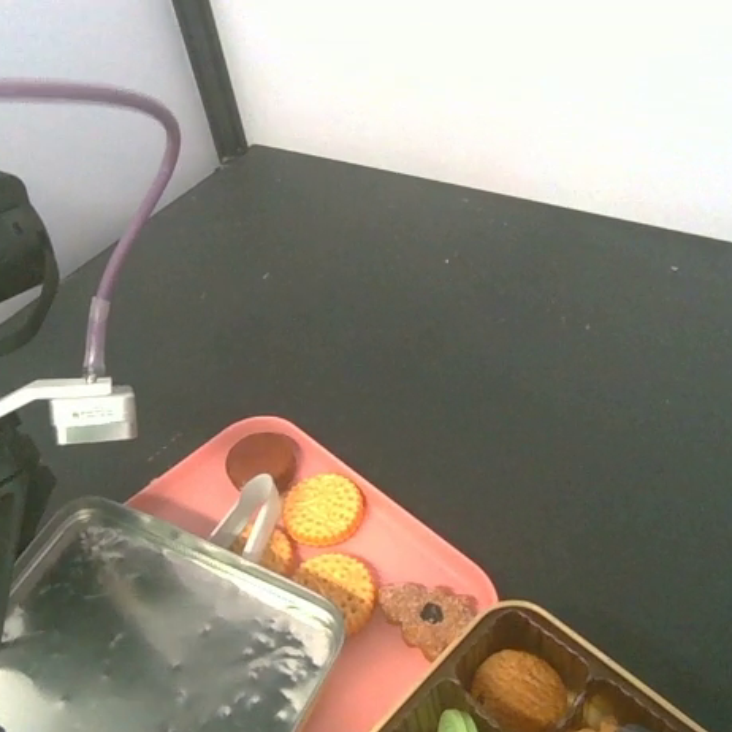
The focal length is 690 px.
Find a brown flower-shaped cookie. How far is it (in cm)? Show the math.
Location: (430, 610)
Edges: (400, 632), (444, 586)
Size in pixels = √((444 − 400)² + (632 − 586)²) = 64 px
Physical size ≈ 3.3 cm
Depth = focal length × physical size / size in pixels = 690 × 3.3 / 64 = 35.6 cm
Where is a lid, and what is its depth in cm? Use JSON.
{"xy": [163, 658], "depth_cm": 32.5}
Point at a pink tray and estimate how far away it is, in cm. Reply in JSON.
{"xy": [377, 672], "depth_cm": 33.9}
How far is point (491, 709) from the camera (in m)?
0.281
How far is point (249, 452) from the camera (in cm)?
44.1
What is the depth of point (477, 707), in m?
0.275
